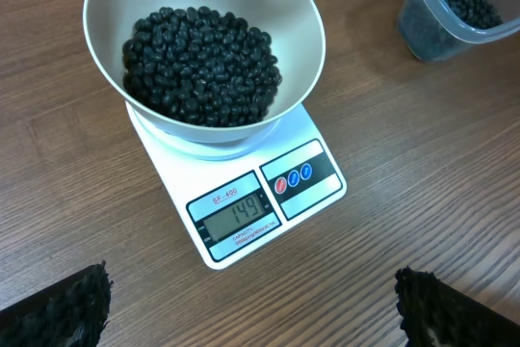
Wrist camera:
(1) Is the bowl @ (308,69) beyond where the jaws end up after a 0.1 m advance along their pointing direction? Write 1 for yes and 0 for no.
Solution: 1
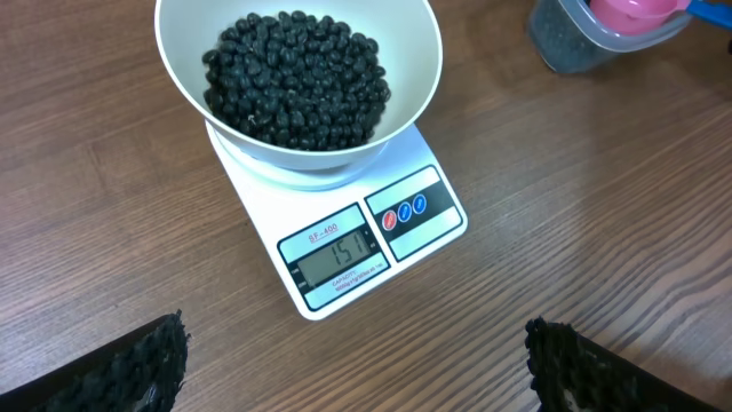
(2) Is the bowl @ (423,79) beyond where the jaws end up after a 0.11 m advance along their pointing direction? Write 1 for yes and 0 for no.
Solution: 1
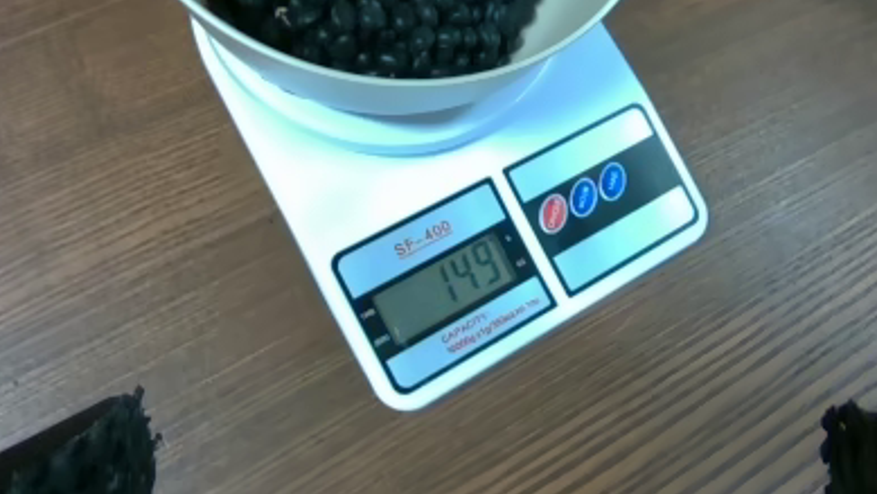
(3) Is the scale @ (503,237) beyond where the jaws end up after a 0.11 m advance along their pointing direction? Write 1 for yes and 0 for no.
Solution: 1
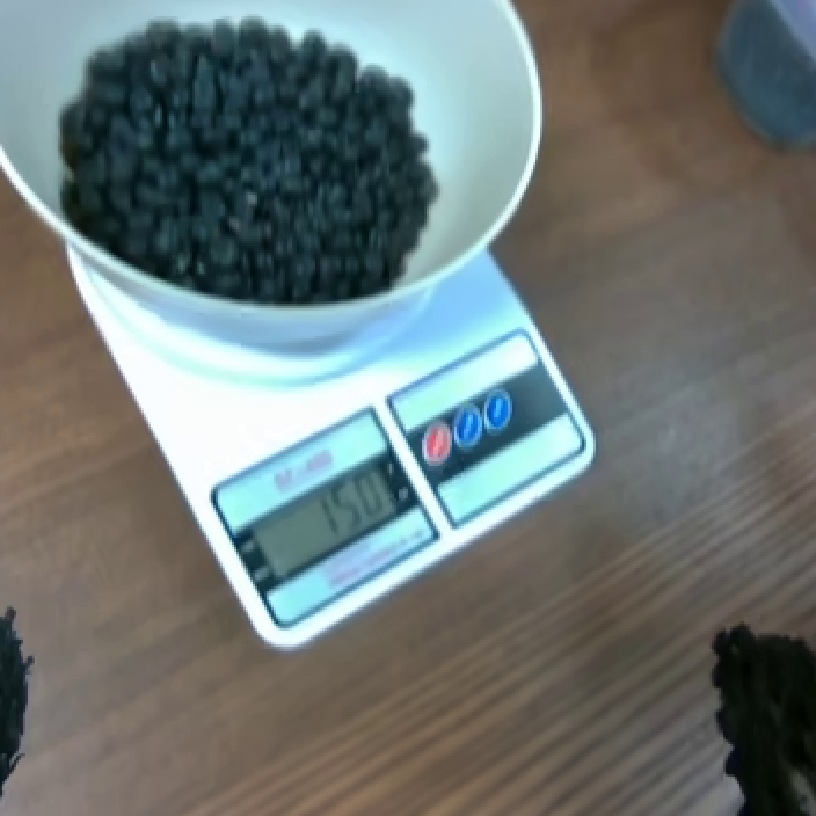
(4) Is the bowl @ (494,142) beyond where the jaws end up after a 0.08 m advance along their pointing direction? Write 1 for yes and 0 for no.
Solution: 1
